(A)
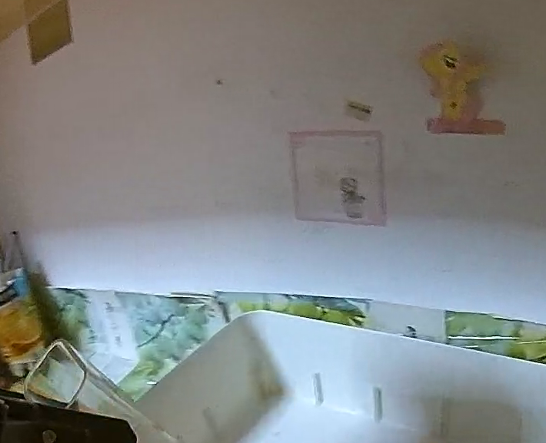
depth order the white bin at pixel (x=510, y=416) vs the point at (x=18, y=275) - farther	The point at (x=18, y=275)
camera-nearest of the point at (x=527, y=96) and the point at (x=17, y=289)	The point at (x=527, y=96)
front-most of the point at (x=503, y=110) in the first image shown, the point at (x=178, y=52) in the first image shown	The point at (x=503, y=110) in the first image shown
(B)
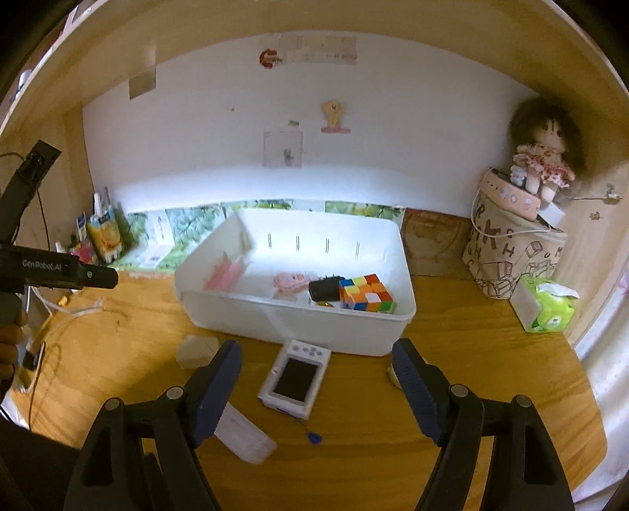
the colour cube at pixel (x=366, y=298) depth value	30.2 cm
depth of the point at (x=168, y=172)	41.0 cm
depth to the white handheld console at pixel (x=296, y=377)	24.8 cm
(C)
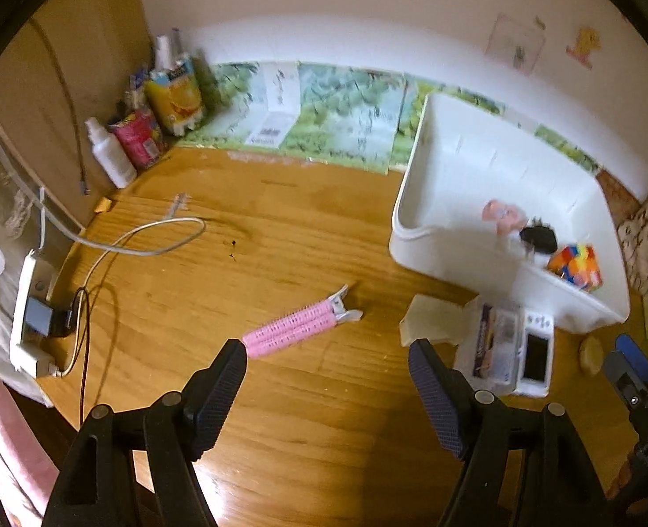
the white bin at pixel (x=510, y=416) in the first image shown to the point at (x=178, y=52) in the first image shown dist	39.1 cm
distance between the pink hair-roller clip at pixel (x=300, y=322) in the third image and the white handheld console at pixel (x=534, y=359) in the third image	23.6 cm
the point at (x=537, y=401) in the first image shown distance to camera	27.0 cm
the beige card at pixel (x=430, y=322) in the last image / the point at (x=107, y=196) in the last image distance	48.5 cm
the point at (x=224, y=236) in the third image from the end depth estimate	41.8 cm
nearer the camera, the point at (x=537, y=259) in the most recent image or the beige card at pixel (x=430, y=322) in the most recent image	The beige card at pixel (x=430, y=322) in the most recent image
